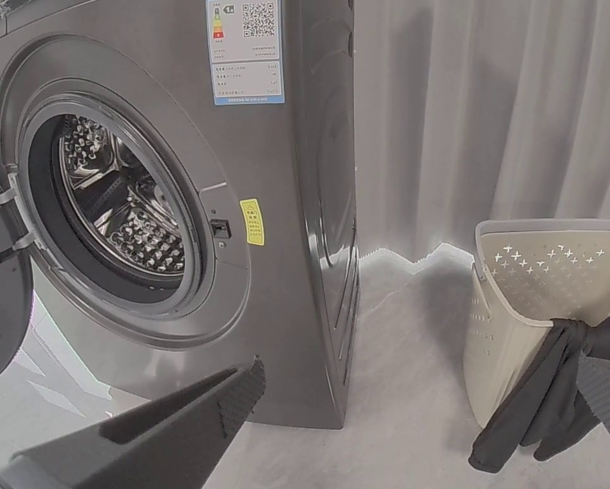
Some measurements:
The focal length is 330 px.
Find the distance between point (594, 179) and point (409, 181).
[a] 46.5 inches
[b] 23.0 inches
[b] 23.0 inches
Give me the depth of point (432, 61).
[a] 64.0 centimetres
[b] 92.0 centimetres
[a] 64.0 centimetres
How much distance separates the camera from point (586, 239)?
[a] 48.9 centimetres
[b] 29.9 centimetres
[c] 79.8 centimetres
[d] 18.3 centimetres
[a] 48.9 centimetres
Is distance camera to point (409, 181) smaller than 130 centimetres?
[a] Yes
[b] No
[a] Yes
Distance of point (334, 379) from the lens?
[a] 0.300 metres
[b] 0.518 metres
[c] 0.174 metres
[b] 0.518 metres
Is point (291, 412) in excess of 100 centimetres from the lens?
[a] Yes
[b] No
[b] No
